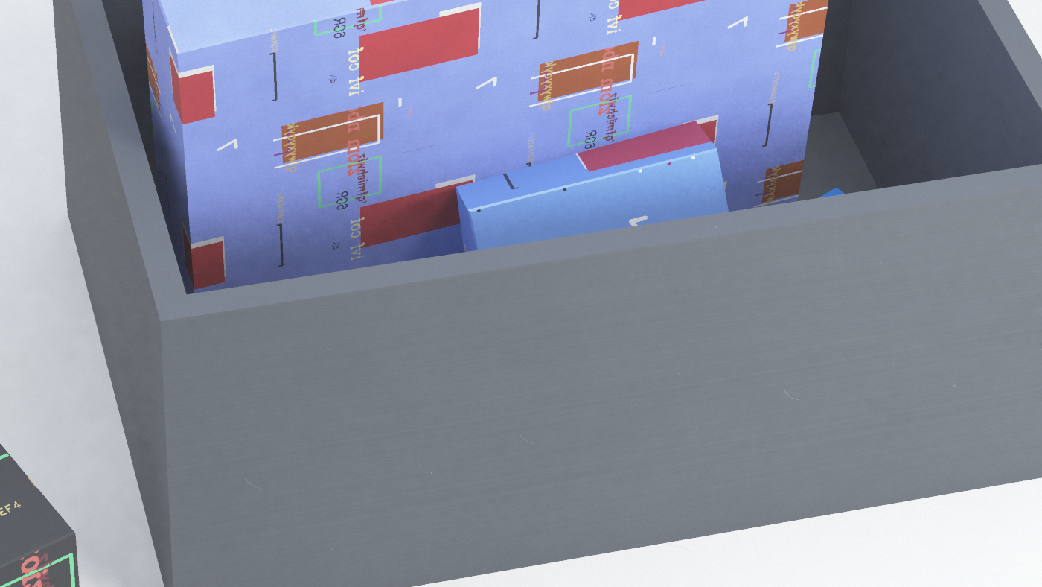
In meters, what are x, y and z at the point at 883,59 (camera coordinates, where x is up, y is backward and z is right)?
(0.106, -1.601, 0.165)

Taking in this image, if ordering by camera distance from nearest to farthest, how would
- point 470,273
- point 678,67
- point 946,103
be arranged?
point 470,273 < point 678,67 < point 946,103

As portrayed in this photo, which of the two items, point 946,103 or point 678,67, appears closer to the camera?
point 678,67

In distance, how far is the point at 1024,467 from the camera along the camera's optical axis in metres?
1.499

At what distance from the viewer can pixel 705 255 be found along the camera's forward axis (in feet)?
4.473

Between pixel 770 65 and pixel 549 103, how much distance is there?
0.318ft

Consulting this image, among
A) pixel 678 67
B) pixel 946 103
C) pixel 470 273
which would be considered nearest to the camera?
pixel 470 273

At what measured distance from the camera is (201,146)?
1369mm

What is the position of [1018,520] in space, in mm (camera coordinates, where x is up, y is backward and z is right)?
(-96, -1488, 210)

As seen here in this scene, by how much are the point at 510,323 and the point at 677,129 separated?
0.467 ft

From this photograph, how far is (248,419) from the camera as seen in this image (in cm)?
135.8

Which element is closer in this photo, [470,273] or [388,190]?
[470,273]

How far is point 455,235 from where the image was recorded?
147.0 cm

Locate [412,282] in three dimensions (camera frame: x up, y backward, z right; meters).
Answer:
(0.004, -1.332, -0.041)

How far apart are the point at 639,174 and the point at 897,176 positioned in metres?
0.223

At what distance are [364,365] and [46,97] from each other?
375 millimetres

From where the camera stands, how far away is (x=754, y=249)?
1368mm

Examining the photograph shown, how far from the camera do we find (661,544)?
147.0 cm

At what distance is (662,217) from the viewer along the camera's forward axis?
143.0cm

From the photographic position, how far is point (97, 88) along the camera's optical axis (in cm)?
141.0

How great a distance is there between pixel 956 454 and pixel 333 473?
0.273 metres

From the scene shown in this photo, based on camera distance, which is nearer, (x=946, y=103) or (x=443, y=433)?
(x=443, y=433)

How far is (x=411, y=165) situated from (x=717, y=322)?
0.141 metres
